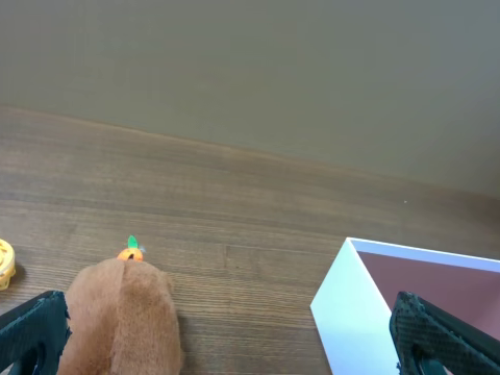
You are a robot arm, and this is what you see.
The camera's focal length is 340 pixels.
the plush side-to-side offset: 5.7 centimetres to the left.
the plush distance along gripper axis: 5.5 centimetres.
